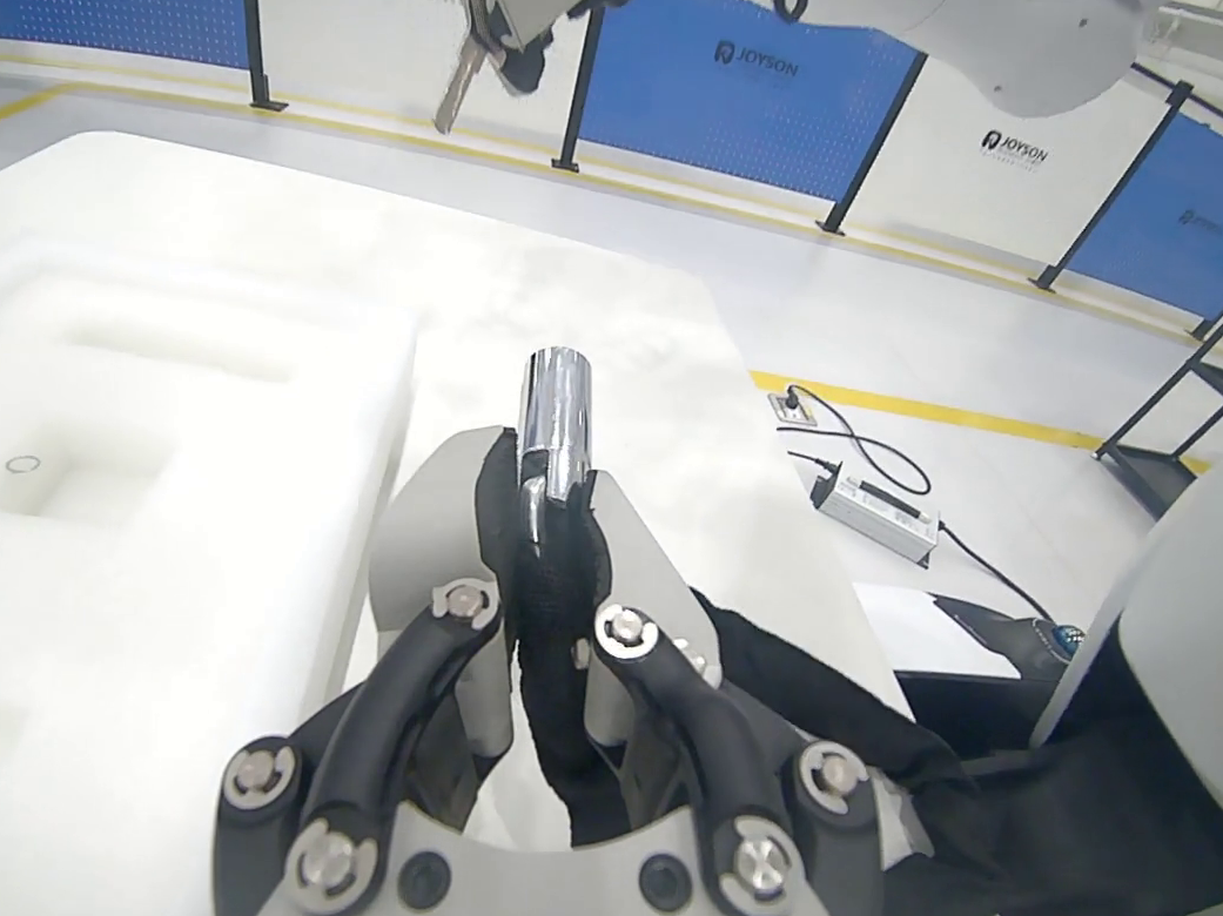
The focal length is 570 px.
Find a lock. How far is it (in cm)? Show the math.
Location: (560, 406)
Opposite edges: (519, 425), (591, 424)
Span in pixels = sqrt((591 - 519)**2 + (425 - 424)**2) = 72 px
Actual span ~ 1.7 cm
Depth = focal length * actual span / span in pixels = 570 * 1.7 / 72 = 13.5 cm
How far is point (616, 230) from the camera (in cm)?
230.4
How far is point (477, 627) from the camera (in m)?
0.09
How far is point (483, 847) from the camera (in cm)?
6.0
